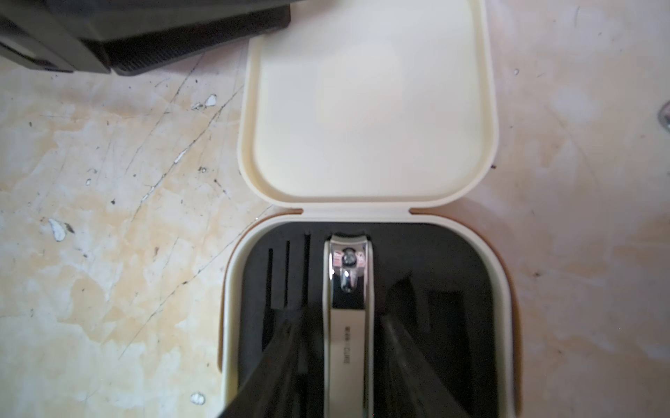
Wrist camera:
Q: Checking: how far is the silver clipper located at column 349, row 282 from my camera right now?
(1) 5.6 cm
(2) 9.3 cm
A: 2
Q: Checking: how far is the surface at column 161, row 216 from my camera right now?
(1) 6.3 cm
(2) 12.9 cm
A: 2
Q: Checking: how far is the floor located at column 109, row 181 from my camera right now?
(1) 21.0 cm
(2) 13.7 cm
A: 2
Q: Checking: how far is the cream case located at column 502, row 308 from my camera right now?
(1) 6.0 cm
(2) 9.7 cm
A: 2
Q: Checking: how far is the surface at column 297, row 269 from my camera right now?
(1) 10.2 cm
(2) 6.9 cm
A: 1
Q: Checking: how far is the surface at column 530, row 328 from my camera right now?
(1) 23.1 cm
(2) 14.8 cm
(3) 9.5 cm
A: 3
